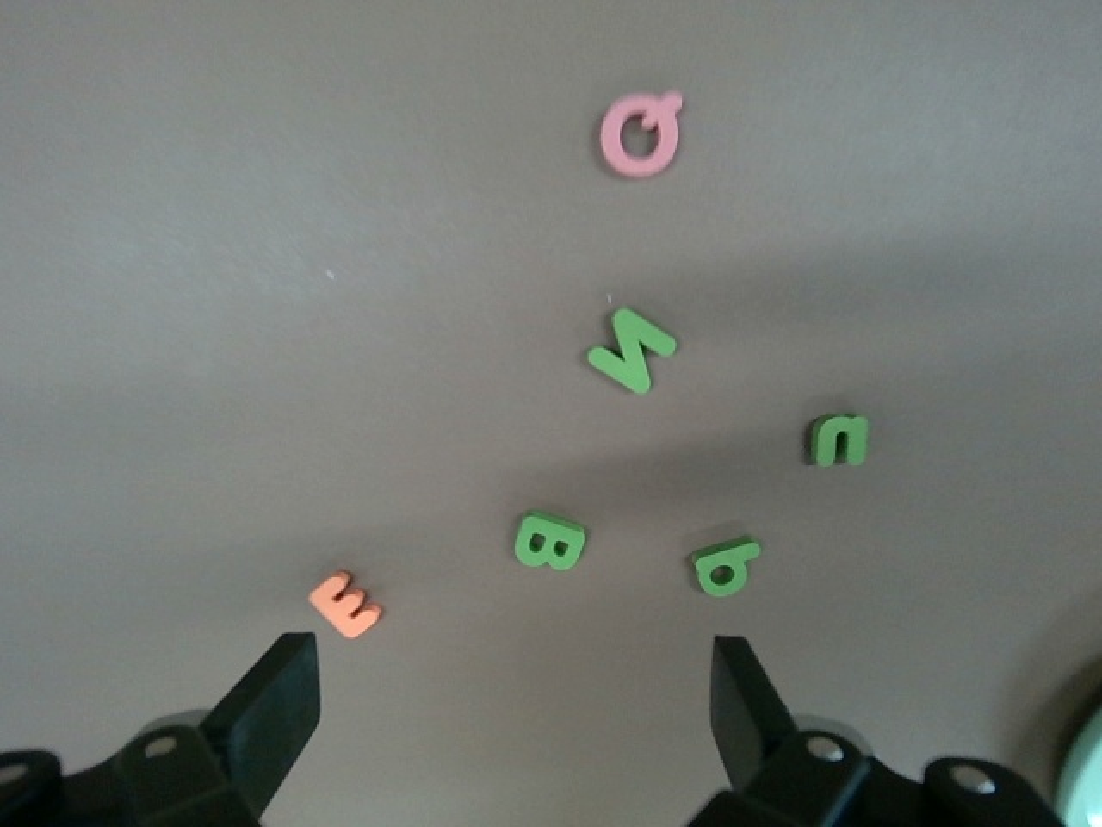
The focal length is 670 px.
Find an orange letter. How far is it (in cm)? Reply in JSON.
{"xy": [346, 603], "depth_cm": 32.9}
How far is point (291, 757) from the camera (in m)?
0.137
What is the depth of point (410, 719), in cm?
35.3
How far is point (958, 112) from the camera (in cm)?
29.1
